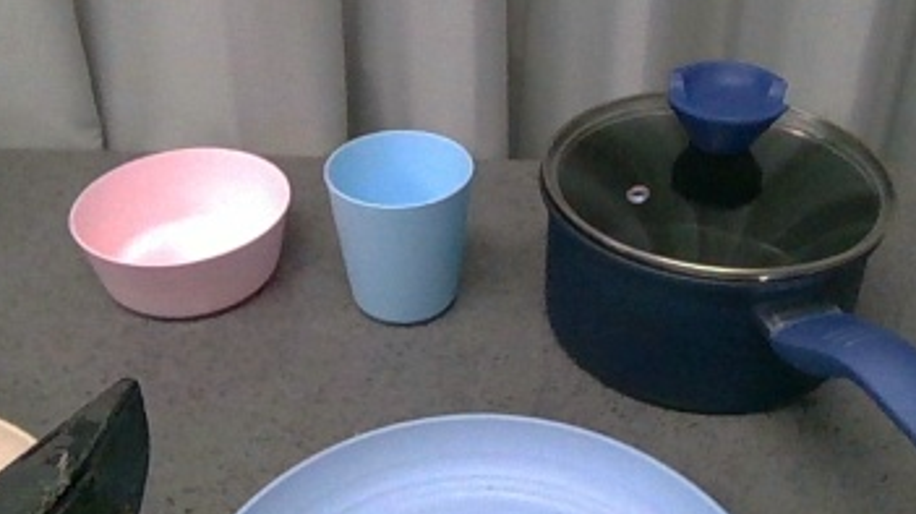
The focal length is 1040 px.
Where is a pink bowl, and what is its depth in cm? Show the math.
Location: (181, 228)
Edges: (71, 233), (280, 233)
Size in the image = 280 - 71 = 209 px
Real size ≈ 11.4 cm
Distance = focal length × real size / size in the image = 1040 × 11.4 / 209 = 56.7 cm
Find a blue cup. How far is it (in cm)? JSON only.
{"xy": [390, 215], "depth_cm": 51.3}
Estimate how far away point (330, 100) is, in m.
0.712
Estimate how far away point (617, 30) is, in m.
0.701
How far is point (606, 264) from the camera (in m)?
0.481
